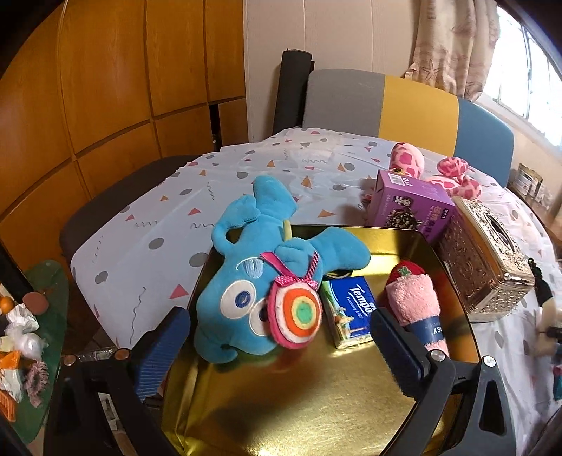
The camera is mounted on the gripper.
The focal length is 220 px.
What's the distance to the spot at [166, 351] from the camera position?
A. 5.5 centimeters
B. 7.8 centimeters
B. 7.8 centimeters
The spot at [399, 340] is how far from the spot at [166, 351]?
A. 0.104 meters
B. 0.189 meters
A. 0.104 meters
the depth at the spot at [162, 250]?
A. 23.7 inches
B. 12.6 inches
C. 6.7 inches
B. 12.6 inches
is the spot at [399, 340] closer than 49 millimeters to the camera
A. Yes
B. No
B. No
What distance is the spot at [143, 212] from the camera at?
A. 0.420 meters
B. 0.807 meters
A. 0.420 meters
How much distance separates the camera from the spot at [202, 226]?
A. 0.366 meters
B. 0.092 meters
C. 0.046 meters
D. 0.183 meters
A. 0.366 meters
